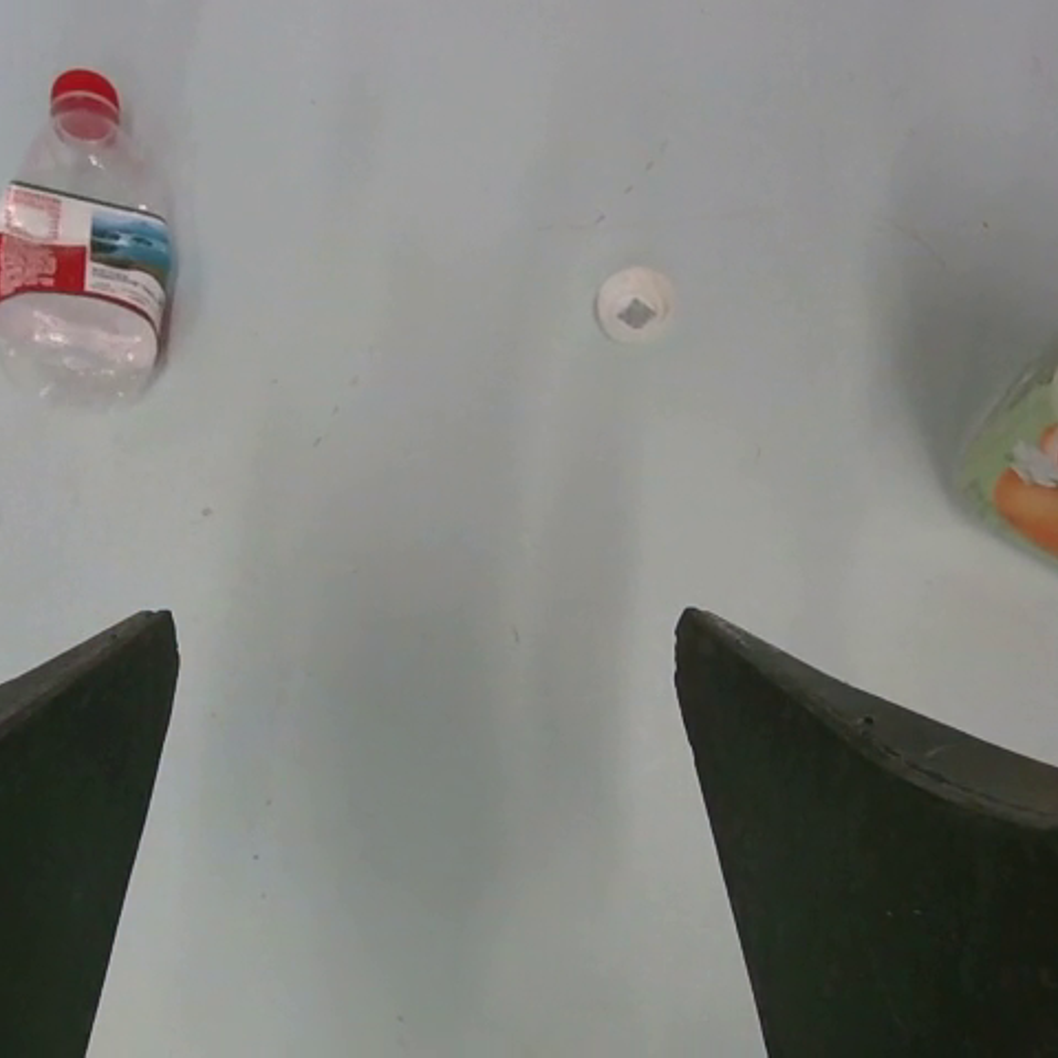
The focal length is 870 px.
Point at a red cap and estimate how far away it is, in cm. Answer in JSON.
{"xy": [78, 82], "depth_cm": 41.4}
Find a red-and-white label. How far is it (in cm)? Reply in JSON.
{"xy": [54, 243], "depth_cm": 37.6}
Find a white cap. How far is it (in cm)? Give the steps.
Pixel: (635, 296)
Opposite edges: (596, 305), (673, 305)
Apparent span = 673 - 596 = 77 px
Real span ~ 3.2 cm
Distance = focal length * real span / apparent span = 870 * 3.2 / 77 = 36.2 cm
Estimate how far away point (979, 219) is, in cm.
34.0
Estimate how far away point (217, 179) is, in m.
0.43
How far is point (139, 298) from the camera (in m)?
0.38
